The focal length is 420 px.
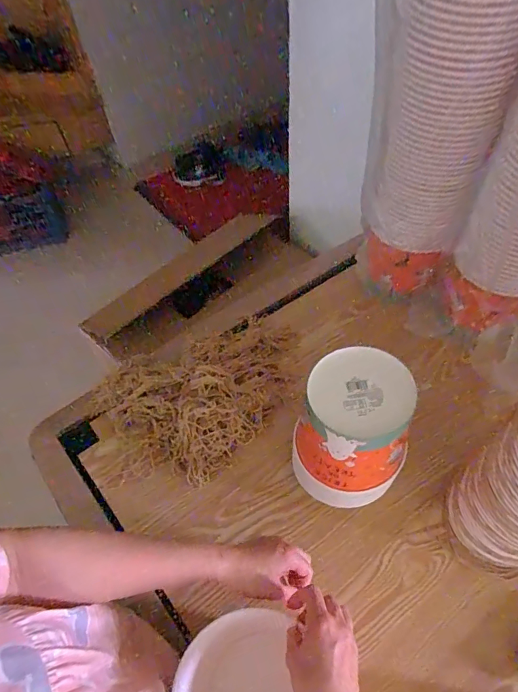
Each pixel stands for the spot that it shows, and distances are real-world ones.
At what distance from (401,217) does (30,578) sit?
0.672 meters

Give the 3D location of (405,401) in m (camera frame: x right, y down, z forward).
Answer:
(0.173, 0.070, 0.476)

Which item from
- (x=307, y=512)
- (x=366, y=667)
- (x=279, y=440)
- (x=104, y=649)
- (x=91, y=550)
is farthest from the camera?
(x=279, y=440)

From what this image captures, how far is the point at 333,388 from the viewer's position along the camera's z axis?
0.496m

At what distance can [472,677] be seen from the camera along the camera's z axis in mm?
427

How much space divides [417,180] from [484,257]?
0.483 ft

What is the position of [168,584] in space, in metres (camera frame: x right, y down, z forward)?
(-0.093, 0.250, 0.398)

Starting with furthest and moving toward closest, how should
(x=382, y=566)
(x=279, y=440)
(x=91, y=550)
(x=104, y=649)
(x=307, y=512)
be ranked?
(x=279, y=440) > (x=307, y=512) > (x=382, y=566) > (x=91, y=550) > (x=104, y=649)

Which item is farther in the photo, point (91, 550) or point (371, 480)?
point (371, 480)

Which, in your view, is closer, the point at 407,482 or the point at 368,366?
the point at 368,366

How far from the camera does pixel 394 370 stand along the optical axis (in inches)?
19.77

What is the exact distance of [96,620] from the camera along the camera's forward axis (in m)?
0.362

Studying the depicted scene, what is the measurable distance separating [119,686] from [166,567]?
10.9 centimetres

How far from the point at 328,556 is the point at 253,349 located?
0.368 meters

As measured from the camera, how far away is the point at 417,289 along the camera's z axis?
78.9 cm

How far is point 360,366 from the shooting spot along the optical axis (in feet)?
1.675

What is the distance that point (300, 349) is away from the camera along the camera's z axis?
0.789 m

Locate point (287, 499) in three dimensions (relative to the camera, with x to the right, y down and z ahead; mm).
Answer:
(45, 238, 597)

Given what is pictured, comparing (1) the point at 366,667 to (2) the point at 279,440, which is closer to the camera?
(1) the point at 366,667

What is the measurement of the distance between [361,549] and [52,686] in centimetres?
41.2

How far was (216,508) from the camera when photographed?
595 mm

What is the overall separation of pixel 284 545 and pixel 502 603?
1.074 ft

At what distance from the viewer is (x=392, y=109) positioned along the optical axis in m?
0.632
